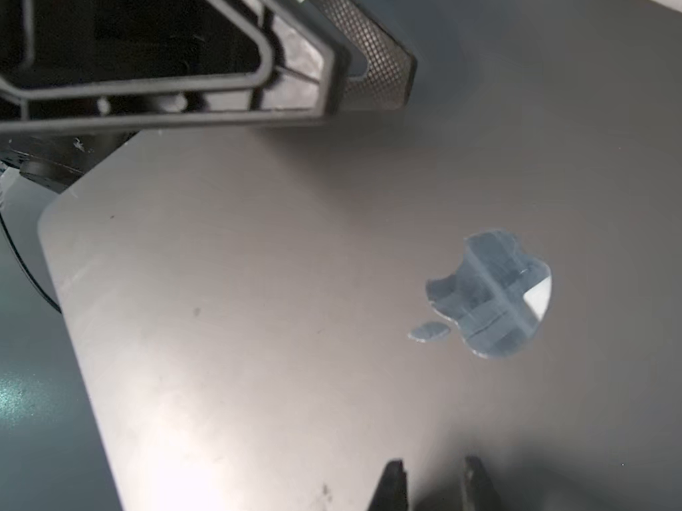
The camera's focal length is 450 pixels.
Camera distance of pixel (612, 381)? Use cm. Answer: The depth is 9.3 centimetres.
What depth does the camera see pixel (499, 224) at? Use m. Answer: Estimated at 0.116 metres.
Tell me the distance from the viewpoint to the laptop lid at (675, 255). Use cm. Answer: About 9.3 centimetres from the camera.
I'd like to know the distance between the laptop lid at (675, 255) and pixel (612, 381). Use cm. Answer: approx 3.1 centimetres
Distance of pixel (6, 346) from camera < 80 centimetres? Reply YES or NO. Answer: YES
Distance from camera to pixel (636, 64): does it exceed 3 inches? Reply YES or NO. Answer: YES
